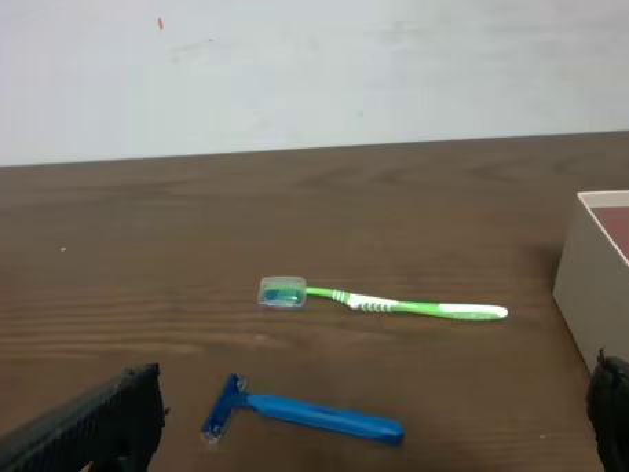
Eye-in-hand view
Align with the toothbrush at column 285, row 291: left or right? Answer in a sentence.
The toothbrush at column 285, row 291 lies to the gripper's left.
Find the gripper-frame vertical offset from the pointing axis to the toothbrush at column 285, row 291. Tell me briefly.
It's 126 mm down in the gripper's frame.
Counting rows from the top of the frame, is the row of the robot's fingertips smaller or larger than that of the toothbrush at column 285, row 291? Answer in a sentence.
The row number is larger for the robot's fingertips.
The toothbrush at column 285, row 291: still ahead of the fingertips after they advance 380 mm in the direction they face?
No.
